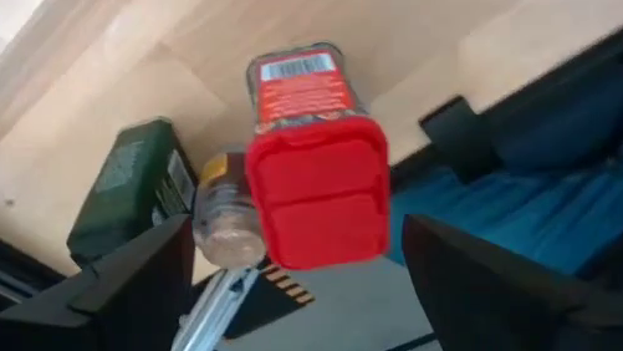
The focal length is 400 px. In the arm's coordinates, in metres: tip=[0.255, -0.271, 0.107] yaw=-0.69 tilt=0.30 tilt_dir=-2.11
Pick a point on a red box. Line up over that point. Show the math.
Red box: at (317, 178)
Going straight down, the gripper lands at: (280, 165)
Offset right in the picture ≈ 0.012 m
Offset up in the picture ≈ -0.005 m
Picture right, in the arm's axes = (cos(yaw), sin(yaw)) = (cos(-0.69), sin(-0.69)) = (0.771, -0.637)
Picture up, in the arm's axes = (-sin(yaw), cos(yaw)) = (0.637, 0.771)
Move = offset right × picture right + offset up × picture up = 0.012 × (0.771, -0.637) + (-0.005) × (0.637, 0.771) = (0.006, -0.011) m
Target = tip + move = (0.255, -0.271) + (0.006, -0.011) = (0.261, -0.282) m
Distance to move = √(0.006² + (-0.011)²) = 0.013 m
Lined up before the move (within 0.02 m)? 0.013 < 0.02, so yes
